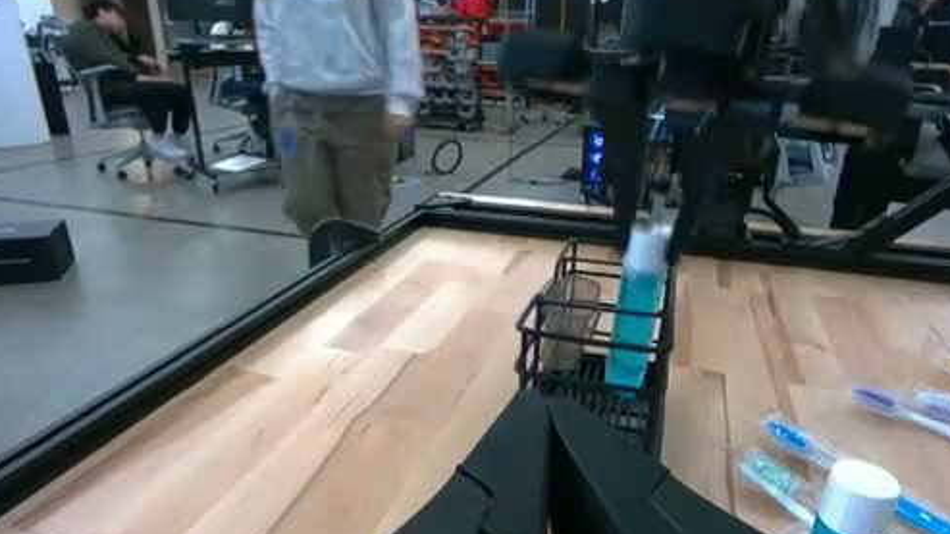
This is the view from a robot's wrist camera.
From the viewpoint of someone looking back toward the camera, is the white-capped blue bottle at (642, 282) left of the plastic-wrapped toothbrush at (933, 523)? Answer in JSON. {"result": "no"}
Would sliding the white-capped blue bottle at (642, 282) leftward in the image start closing the horizontal gap to the plastic-wrapped toothbrush at (933, 523)? Answer in JSON. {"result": "no"}
